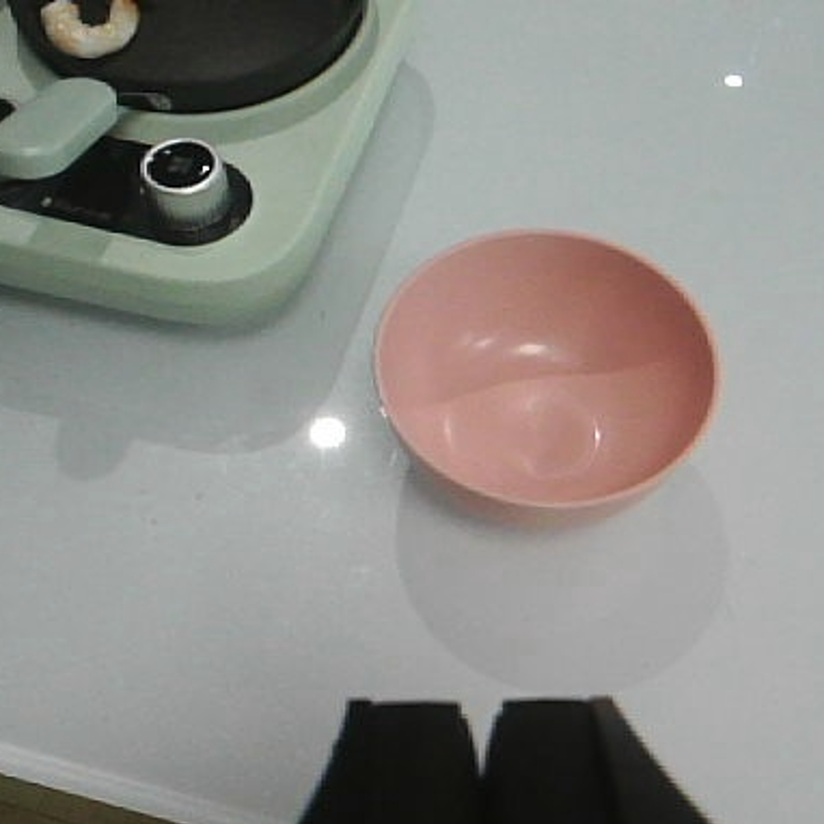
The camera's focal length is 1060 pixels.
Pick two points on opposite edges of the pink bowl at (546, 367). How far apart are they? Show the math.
Real size ≈ 13.3 cm
Edge pixels: (376, 369), (717, 369)
Size in the image = 717 - 376 = 341 px
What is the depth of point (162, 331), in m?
0.481
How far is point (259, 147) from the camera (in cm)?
45.8
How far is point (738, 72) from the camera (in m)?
0.584
